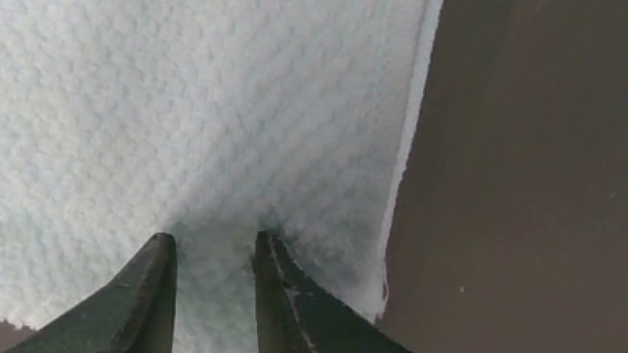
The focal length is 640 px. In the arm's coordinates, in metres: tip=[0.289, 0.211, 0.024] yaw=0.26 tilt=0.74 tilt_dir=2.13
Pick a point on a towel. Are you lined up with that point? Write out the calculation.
Towel: pixel (44, 17)
Going straight down, the gripper lands at: (215, 248)
Error right in the image ≈ -0.040 m
Error up in the image ≈ 0.053 m
Image right, in the arm's axes = (cos(yaw), sin(yaw)) = (cos(0.26), sin(0.26)) = (0.966, 0.257)
Image up, in the arm's axes = (-sin(yaw), cos(yaw)) = (-0.257, 0.966)
Move = error right × image right + error up × image up = -0.040 × (0.966, 0.257) + 0.053 × (-0.257, 0.966) = (-0.052, 0.041) m
New position = tip + move = (0.289, 0.211) + (-0.052, 0.041) = (0.237, 0.252) m
Length of the move = √((-0.052)² + 0.041²) = 0.066 m
Lined up (within 0.02 m)? 0.066 ≥ 0.02, so no
